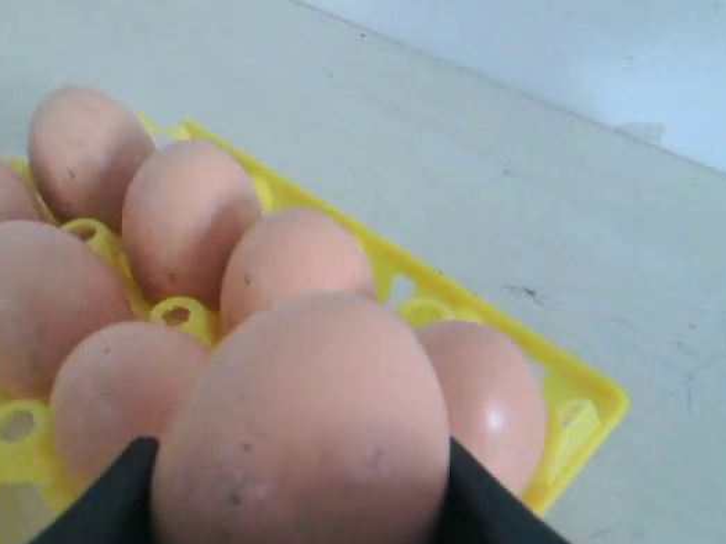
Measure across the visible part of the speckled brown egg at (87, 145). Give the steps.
Actual span ≈ 4.3 cm
Opposite edges: (56, 217), (109, 96)
Span in pixels = √((109 − 56)² + (217 − 96)²) = 132 px
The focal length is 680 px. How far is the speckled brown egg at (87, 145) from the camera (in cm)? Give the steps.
Distance from the camera = focal length × actual span ÷ span in pixels = 680 × 4.3 ÷ 132 = 22.2 cm
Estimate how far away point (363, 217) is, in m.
0.288
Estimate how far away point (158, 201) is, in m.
0.188
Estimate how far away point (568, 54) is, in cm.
32.5
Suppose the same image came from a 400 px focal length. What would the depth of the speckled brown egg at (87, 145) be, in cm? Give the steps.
Distance from the camera = focal length × actual span ÷ span in pixels = 400 × 4.3 ÷ 132 = 13.0 cm
